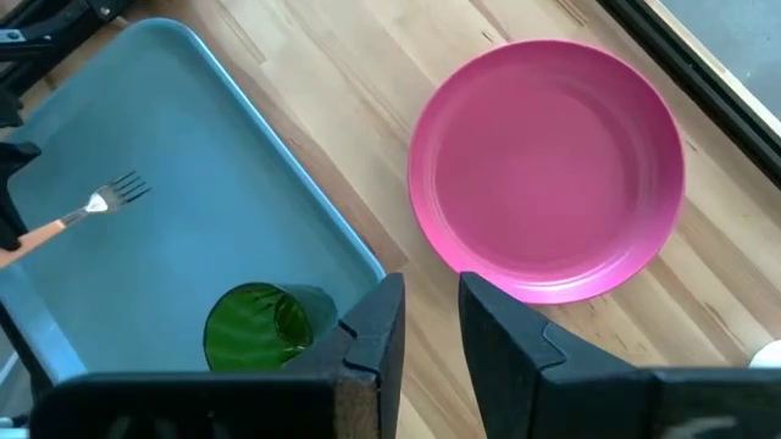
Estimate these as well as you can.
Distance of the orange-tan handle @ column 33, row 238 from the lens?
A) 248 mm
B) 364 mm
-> B
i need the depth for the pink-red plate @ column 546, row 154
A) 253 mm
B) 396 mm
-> B
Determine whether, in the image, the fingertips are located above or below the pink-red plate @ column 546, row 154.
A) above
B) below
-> B
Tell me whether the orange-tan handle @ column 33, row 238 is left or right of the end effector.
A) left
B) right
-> A
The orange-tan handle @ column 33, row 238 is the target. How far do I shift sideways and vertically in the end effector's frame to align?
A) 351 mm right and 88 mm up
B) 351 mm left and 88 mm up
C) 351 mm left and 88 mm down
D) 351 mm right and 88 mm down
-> C
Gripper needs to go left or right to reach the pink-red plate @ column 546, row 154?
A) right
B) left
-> A
